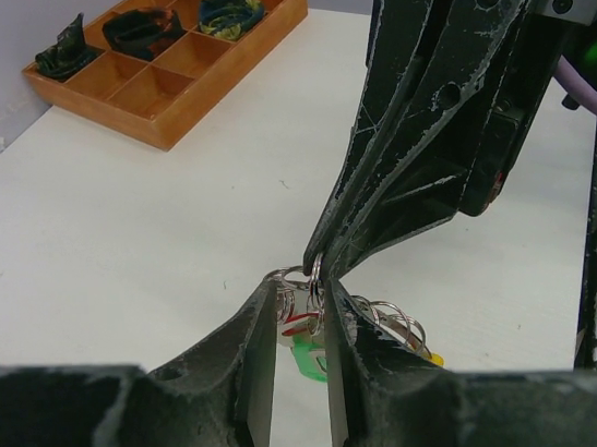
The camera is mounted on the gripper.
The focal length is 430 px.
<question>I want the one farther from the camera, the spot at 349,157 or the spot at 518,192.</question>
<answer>Measured from the camera, the farther of the spot at 349,157 and the spot at 518,192 is the spot at 518,192.</answer>
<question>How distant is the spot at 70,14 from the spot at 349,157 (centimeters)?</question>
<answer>The distance separating the spot at 349,157 and the spot at 70,14 is roughly 66.4 centimeters.</answer>
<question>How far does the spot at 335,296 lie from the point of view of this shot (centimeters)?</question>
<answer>In camera coordinates, the spot at 335,296 has a depth of 12.2 centimeters.</answer>
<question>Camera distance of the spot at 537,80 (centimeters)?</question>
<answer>The spot at 537,80 sits 15.8 centimeters from the camera.</answer>
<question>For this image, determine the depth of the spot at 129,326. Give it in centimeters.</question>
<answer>Measured from the camera, the spot at 129,326 is 39.7 centimeters away.</answer>
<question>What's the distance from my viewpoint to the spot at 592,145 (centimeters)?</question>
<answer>From the viewpoint of this photo, the spot at 592,145 is 46.8 centimeters away.</answer>
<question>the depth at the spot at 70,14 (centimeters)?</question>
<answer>The depth of the spot at 70,14 is 64.0 centimeters.</answer>
